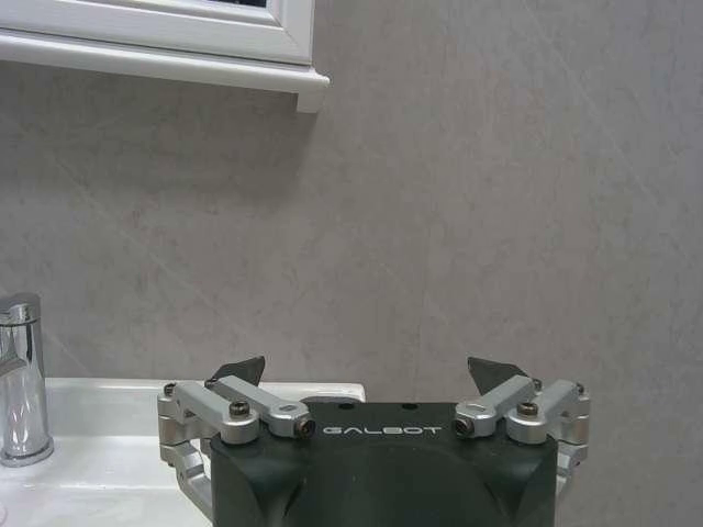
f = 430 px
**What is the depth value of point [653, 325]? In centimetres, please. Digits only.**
63.9

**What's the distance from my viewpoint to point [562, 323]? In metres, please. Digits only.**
0.625

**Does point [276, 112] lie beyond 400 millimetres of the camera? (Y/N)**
Y

